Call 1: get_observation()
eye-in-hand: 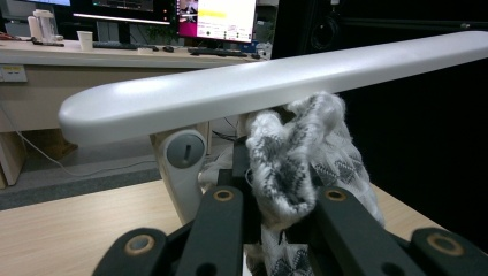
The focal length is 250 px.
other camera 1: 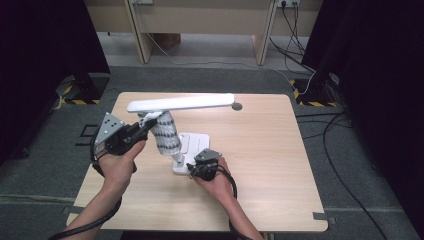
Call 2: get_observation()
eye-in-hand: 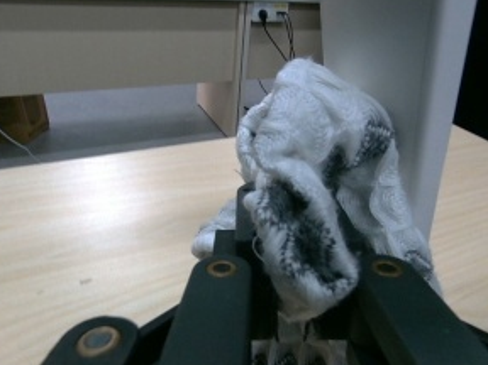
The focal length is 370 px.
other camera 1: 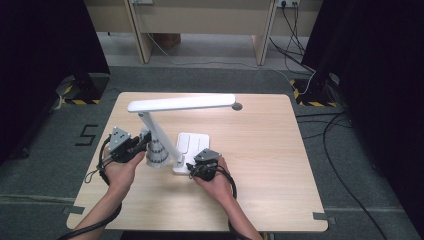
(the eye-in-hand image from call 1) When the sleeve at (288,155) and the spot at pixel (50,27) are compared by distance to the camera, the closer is the sleeve at (288,155).
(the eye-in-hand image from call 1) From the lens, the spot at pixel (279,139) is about 3.3 in away.
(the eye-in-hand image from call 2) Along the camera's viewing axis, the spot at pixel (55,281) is 11.6 in out.
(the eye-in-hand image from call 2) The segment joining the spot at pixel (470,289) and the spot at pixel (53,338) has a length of 13.2 in.
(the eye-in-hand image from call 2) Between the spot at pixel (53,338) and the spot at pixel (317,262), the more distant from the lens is the spot at pixel (53,338).
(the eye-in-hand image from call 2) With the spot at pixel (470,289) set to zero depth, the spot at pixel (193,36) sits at 48.9 in.
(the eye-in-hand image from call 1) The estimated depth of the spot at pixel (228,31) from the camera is 77.3 in.
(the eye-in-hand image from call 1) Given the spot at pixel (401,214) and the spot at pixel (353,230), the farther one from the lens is the spot at pixel (401,214).
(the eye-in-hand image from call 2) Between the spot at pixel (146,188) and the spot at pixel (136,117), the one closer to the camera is the spot at pixel (146,188).
